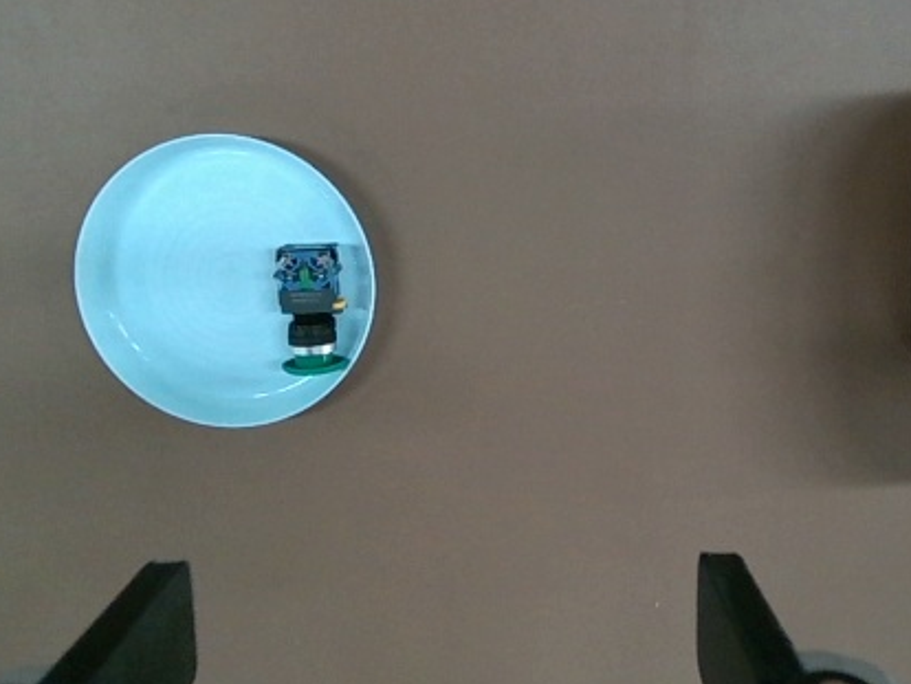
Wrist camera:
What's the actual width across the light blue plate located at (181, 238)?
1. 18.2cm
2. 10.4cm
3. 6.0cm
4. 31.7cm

1

